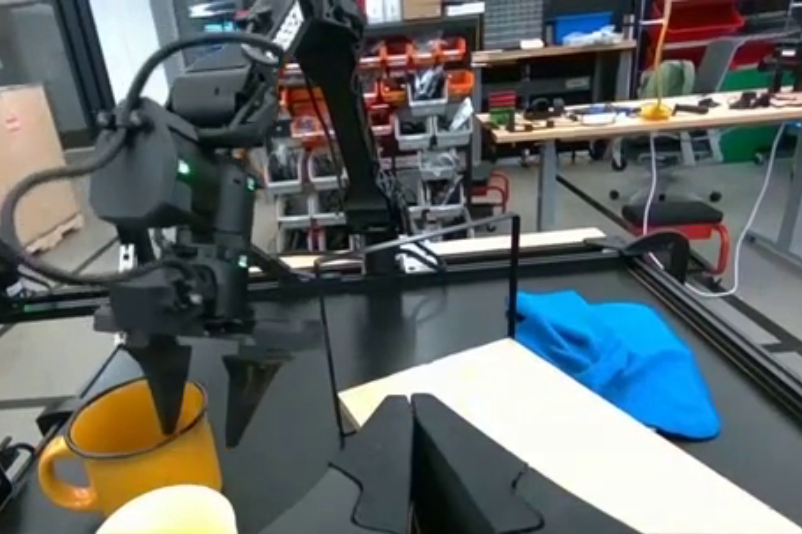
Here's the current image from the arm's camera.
gripper to the yellow mug at <140, 459> move?? left right up down fwd back
Report lengths in inches. Round it.
7 left, then 7 down, then 10 forward
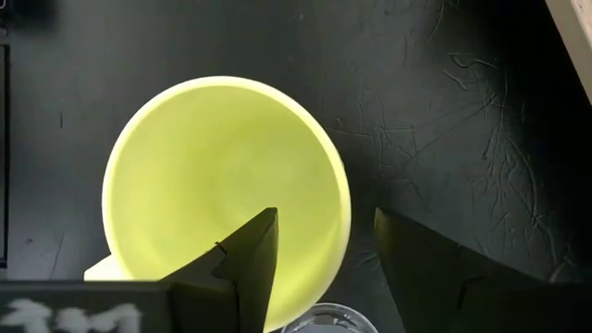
gripper to the yellow mug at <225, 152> move?? left right up down fwd back
Report lengths in inches. Round it.
2 left, then 0 up, then 2 forward
